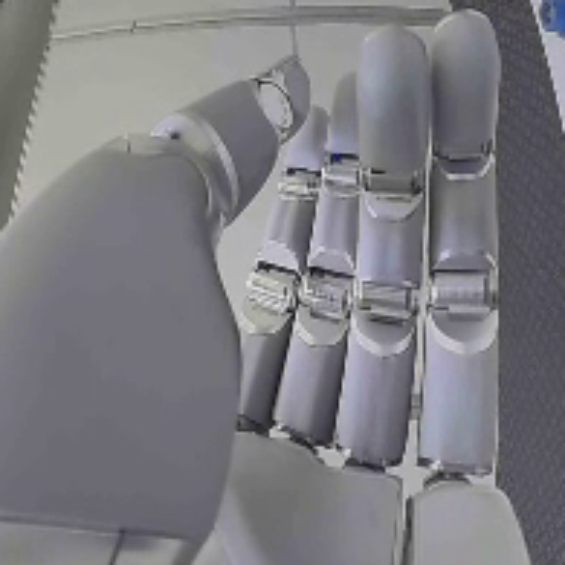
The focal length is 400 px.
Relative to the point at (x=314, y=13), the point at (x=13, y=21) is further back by 411 millimeters.
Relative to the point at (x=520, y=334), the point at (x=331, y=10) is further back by 850 millimeters.
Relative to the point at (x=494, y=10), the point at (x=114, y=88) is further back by 933 millimeters.
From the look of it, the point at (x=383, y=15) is 1063 millimeters from the camera.
